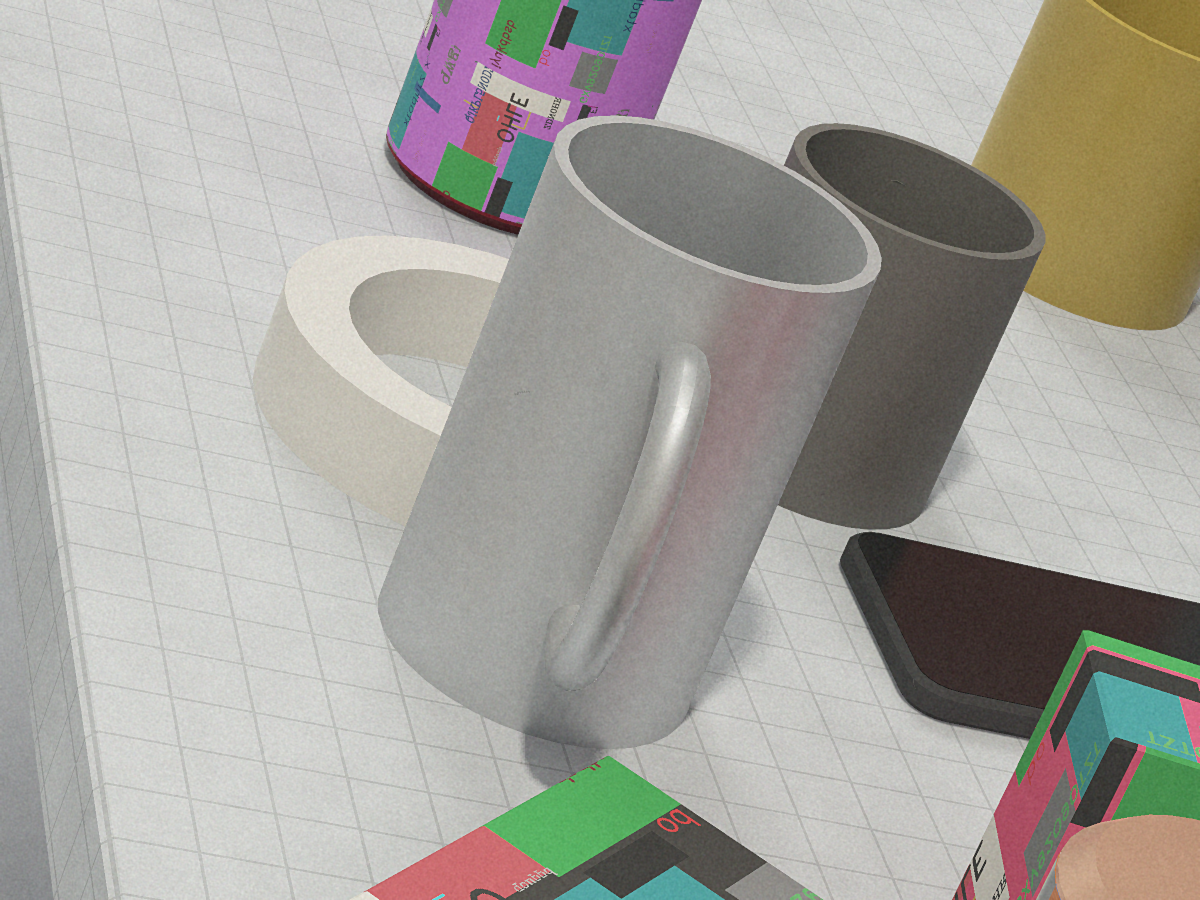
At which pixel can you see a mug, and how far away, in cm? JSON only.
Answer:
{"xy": [620, 428], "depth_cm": 74.9}

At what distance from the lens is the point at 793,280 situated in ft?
2.607

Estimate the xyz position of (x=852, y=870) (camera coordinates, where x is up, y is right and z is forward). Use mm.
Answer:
(-87, 52, 779)

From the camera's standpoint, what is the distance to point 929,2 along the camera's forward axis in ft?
4.264

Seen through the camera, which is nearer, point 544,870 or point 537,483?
point 544,870

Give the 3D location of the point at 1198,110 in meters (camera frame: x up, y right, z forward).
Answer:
(0.096, 0.168, 1.066)

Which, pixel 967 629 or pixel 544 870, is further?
pixel 967 629

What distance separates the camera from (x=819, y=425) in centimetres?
90.5

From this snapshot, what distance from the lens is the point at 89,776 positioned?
0.715 meters

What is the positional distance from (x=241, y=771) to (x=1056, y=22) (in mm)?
444

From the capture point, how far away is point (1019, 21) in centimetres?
131.7

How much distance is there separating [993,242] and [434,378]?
0.143m

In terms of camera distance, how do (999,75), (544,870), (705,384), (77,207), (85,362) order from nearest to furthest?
(544,870)
(705,384)
(85,362)
(77,207)
(999,75)

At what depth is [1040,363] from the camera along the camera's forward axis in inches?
41.45

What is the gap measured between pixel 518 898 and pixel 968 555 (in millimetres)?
268

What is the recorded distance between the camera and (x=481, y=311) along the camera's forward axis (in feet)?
2.997

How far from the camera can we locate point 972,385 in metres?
0.916

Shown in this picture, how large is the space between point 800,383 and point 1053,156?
1.137 ft
